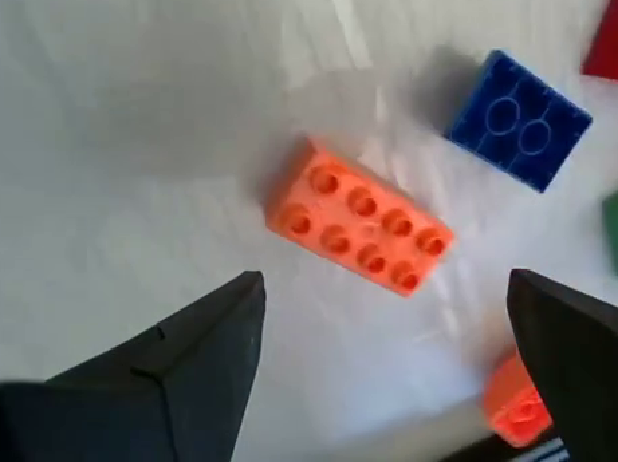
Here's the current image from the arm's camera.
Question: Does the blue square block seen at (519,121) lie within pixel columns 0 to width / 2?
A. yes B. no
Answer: B

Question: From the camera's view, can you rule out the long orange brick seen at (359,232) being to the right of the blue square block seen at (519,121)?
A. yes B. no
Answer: A

